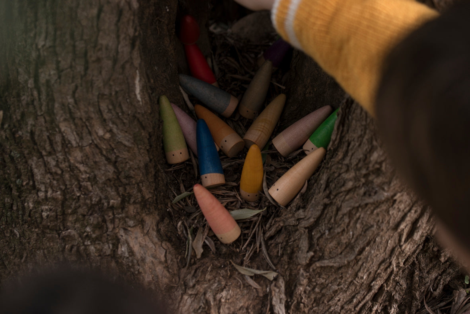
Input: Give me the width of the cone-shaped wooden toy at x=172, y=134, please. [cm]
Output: To fit around the cone-shaped wooden toy at x=172, y=134, the fingers should spread 2.1cm.
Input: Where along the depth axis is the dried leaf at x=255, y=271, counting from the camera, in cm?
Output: In camera coordinates, the dried leaf at x=255, y=271 has a depth of 46.0cm.
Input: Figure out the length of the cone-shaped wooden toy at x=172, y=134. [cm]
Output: The longest measurement of the cone-shaped wooden toy at x=172, y=134 is around 7.1cm.
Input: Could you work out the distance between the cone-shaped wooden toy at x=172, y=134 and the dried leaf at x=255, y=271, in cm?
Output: In the real scene, the cone-shaped wooden toy at x=172, y=134 and the dried leaf at x=255, y=271 are separated by 16.3cm, point to point.
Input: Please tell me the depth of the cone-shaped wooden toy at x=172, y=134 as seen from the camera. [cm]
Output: Along the camera's viewing axis, the cone-shaped wooden toy at x=172, y=134 is 49.5cm out.
